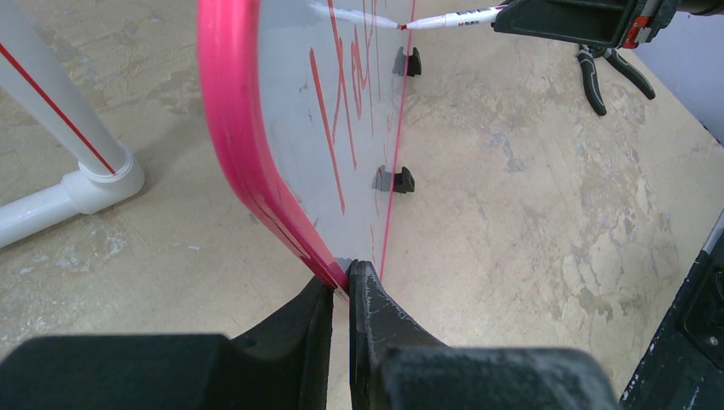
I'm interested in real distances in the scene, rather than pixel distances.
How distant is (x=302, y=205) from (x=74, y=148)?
0.709 feet

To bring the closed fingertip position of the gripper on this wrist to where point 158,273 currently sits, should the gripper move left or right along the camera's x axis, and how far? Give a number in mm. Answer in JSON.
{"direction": "left", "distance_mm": 159}

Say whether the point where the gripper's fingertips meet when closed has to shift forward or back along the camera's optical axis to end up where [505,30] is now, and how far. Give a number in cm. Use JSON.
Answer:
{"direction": "forward", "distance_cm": 11.3}

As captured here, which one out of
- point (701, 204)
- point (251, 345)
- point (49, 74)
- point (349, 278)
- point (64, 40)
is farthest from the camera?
point (701, 204)

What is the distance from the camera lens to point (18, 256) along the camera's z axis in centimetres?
26.7

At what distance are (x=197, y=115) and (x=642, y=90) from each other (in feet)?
2.023

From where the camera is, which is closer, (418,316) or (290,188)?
(290,188)

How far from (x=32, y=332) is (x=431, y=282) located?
1.029 ft

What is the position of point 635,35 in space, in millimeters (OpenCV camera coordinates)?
(174, -112, 235)

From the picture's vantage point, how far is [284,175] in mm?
72

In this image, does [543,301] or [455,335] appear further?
[543,301]

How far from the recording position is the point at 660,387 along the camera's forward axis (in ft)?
1.257

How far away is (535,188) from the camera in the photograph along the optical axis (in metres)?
0.428

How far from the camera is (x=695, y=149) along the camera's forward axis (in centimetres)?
54.1

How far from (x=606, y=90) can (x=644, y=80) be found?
2.96 inches

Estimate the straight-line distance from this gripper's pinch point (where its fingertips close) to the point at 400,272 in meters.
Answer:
0.206

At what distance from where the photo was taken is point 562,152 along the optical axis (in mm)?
459

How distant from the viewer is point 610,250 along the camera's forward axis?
1.409 feet

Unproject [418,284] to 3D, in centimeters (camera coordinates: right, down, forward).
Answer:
(4.8, 7.3, 34.9)

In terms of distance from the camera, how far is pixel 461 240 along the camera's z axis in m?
0.377

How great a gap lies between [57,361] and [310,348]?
4.1 cm

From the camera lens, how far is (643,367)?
388 mm

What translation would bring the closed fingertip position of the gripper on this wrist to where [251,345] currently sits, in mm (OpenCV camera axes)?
(-13, 1, -82)

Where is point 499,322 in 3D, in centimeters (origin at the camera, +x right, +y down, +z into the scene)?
(12.9, 11.2, 36.0)

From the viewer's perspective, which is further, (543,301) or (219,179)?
(543,301)

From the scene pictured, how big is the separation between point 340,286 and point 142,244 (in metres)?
0.248

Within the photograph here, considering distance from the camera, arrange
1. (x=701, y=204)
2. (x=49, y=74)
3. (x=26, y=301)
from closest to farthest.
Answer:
(x=49, y=74)
(x=26, y=301)
(x=701, y=204)
